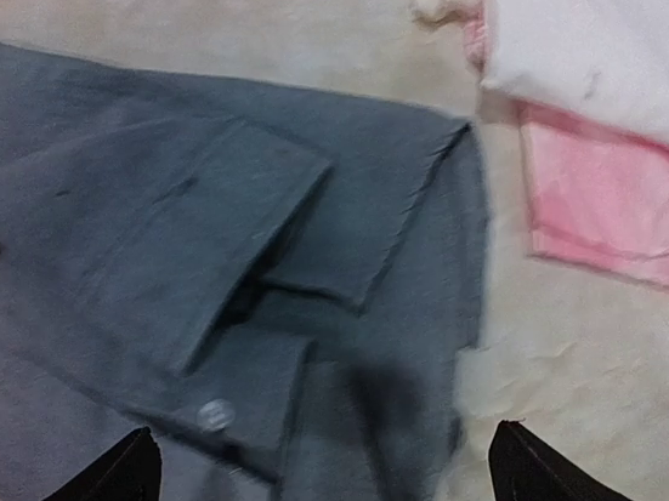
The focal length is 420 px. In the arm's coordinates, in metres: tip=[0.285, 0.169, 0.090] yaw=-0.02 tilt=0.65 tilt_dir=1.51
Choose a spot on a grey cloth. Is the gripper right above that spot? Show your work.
Grey cloth: pixel (162, 244)
Where the gripper would land: (320, 408)
Error right in the image: about -0.066 m
Error up in the image: about 0.069 m
Image right, in the arm's axes = (cos(yaw), sin(yaw)) = (cos(-0.02), sin(-0.02)) = (1.000, -0.020)
Image up, in the arm's axes = (-sin(yaw), cos(yaw)) = (0.020, 1.000)
Move = error right * image right + error up * image up = -0.066 * (1.000, -0.020) + 0.069 * (0.020, 1.000) = (-0.065, 0.070) m
Target = tip + move = (0.285, 0.169) + (-0.065, 0.070) = (0.220, 0.239) m
Distance to move = sqrt((-0.065)^2 + 0.070^2) = 0.096 m
Lined up (within 0.02 m)? 0.096 >= 0.02, so no
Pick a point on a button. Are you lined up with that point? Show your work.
Button: pixel (217, 414)
Where the gripper would land: (320, 408)
Error right in the image: about -0.041 m
Error up in the image: about -0.002 m
Image right, in the arm's axes = (cos(yaw), sin(yaw)) = (cos(-0.02), sin(-0.02)) = (1.000, -0.020)
Image up, in the arm's axes = (-sin(yaw), cos(yaw)) = (0.020, 1.000)
Move = error right * image right + error up * image up = -0.041 * (1.000, -0.020) + (-0.002) * (0.020, 1.000) = (-0.041, -0.001) m
Target = tip + move = (0.285, 0.169) + (-0.041, -0.001) = (0.244, 0.168) m
Distance to move = sqrt((-0.041)^2 + (-0.001)^2) = 0.041 m
Lined up (within 0.02 m)? 0.041 >= 0.02, so no
